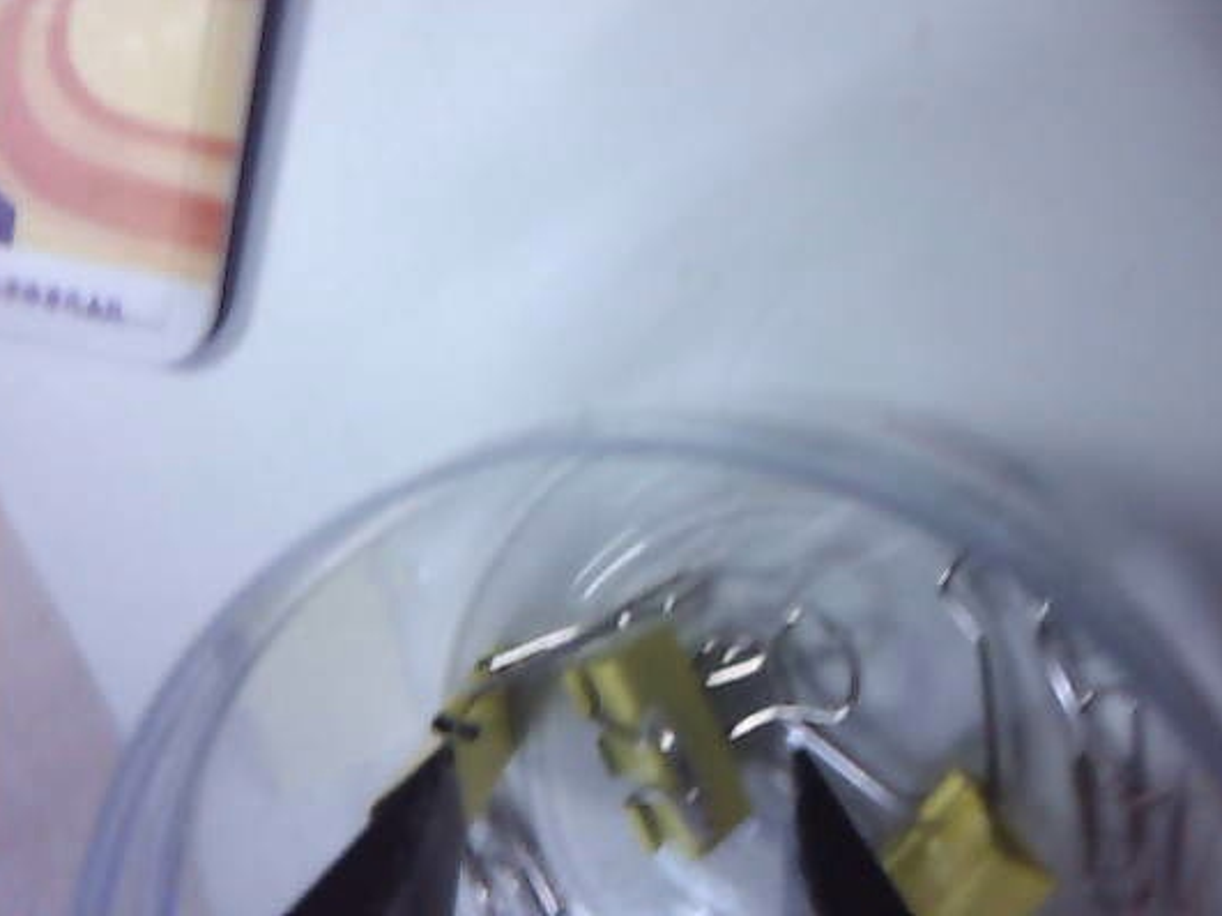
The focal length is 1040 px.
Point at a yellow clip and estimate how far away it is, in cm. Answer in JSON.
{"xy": [638, 691], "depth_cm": 13.0}
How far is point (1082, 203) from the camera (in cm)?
13.1
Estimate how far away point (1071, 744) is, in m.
0.13
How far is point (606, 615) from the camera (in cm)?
14.5
